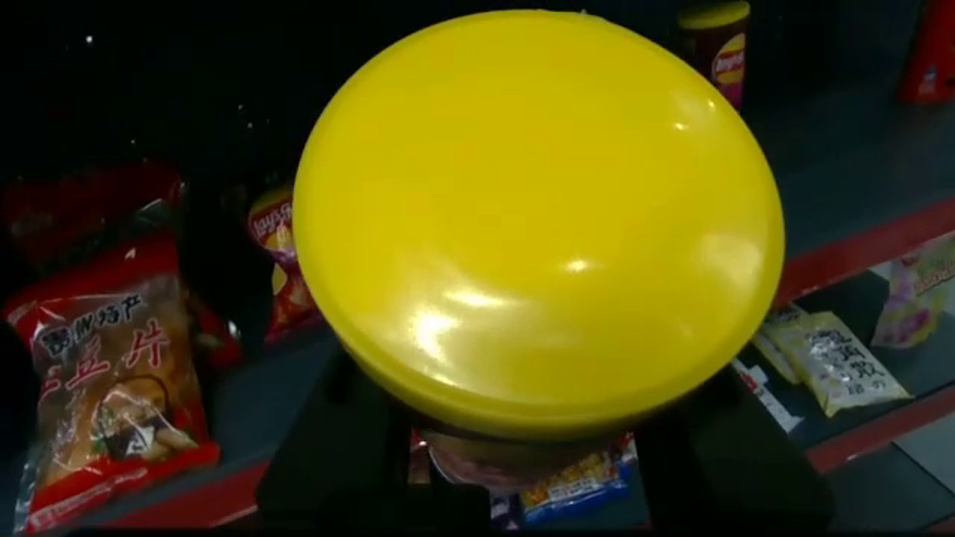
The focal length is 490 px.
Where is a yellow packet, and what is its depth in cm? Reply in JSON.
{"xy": [846, 378], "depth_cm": 79.3}
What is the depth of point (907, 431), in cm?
76.4
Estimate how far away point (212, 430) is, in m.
0.48
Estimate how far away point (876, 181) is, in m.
0.54
